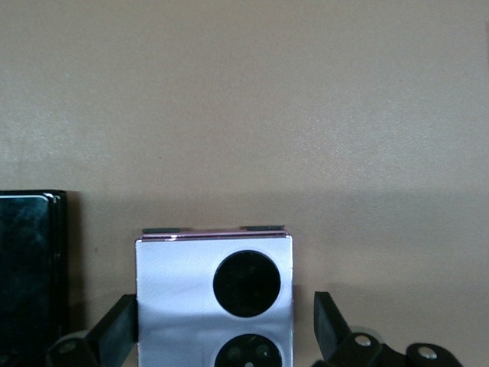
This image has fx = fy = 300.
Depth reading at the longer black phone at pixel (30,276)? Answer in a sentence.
From the look of it, the longer black phone at pixel (30,276) is 0.135m from the camera.

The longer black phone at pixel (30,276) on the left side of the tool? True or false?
True

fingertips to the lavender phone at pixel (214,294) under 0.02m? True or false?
False

